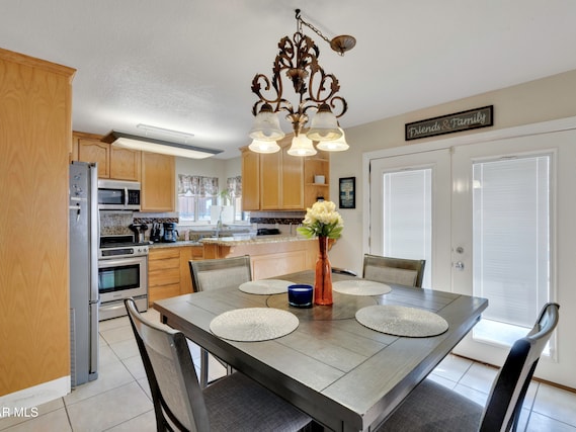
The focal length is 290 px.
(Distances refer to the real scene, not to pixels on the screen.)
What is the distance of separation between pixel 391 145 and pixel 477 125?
81cm

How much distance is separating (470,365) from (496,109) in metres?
2.21

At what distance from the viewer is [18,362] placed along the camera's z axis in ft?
6.46

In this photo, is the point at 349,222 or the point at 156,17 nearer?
the point at 156,17

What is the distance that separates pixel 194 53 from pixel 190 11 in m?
0.42

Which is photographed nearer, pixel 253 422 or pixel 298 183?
pixel 253 422

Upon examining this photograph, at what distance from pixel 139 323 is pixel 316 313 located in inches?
31.7

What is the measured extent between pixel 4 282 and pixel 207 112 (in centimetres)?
215

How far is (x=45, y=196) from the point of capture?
2.04 metres

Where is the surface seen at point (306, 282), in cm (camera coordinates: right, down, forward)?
(13, 47, 205)

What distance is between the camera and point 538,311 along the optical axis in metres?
2.29

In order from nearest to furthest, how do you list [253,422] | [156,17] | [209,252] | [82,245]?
1. [253,422]
2. [156,17]
3. [82,245]
4. [209,252]

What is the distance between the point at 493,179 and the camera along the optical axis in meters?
2.49

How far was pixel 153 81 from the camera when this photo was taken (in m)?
2.38

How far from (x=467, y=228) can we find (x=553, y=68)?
4.35 ft

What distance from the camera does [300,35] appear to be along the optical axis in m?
1.63

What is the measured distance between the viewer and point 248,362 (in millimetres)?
1038

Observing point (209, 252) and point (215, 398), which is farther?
point (209, 252)

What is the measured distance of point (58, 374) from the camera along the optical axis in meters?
2.11

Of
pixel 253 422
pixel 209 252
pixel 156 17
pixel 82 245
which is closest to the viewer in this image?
pixel 253 422

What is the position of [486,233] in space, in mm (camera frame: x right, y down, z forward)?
(1726, 150, 2525)

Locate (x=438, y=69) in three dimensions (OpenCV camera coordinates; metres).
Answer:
(1.11, -1.07, 2.13)

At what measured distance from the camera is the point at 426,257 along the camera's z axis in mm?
2918
